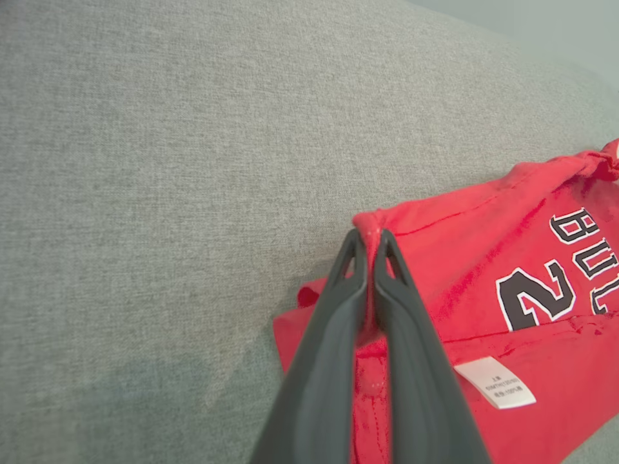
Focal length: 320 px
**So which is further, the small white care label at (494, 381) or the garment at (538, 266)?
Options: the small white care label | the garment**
the garment

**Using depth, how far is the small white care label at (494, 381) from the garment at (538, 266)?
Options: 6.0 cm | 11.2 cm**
11.2 cm

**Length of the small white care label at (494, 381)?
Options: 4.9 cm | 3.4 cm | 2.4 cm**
3.4 cm

